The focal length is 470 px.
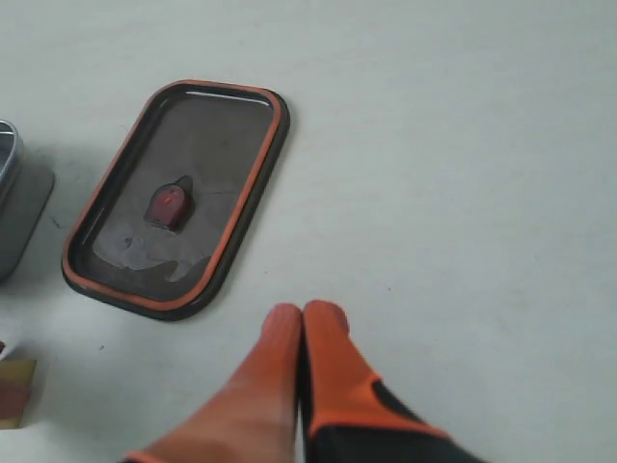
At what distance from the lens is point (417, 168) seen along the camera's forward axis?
0.368 m

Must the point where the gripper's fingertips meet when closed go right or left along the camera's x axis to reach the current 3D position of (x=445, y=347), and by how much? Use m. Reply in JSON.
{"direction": "right", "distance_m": 0.089}

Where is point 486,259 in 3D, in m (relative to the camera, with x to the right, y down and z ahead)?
(0.121, 0.033, 0.322)

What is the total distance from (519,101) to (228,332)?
283mm

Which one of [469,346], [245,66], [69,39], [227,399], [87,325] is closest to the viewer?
[227,399]

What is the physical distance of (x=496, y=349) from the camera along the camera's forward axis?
29.5cm

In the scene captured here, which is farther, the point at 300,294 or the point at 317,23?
the point at 317,23

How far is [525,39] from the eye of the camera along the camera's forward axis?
0.400 m

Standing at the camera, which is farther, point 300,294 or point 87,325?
point 87,325

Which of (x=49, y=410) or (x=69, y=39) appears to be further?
(x=69, y=39)

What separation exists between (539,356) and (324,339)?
244mm

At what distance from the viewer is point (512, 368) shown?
288 mm

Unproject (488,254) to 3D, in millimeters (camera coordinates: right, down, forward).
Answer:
(123, 29, 324)

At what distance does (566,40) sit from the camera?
390mm

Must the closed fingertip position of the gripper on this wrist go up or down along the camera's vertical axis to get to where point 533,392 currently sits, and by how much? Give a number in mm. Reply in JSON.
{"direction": "down", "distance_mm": 73}

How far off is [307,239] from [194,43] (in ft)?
0.881

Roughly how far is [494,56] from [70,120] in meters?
0.412

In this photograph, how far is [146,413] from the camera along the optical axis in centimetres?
33.2

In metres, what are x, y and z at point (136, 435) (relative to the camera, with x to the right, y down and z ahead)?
(-0.116, 0.152, 0.326)

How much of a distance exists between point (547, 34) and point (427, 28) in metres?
0.098

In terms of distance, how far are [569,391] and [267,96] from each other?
314 millimetres

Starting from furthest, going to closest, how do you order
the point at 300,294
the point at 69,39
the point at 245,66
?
the point at 69,39
the point at 245,66
the point at 300,294

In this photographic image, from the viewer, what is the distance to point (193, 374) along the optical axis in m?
0.335

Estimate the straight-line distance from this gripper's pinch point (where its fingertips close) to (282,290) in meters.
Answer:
0.230

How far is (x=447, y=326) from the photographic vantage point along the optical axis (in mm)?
308

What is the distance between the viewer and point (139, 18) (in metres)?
0.545

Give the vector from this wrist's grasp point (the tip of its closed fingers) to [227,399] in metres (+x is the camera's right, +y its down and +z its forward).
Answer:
(-0.012, -0.003, -0.046)
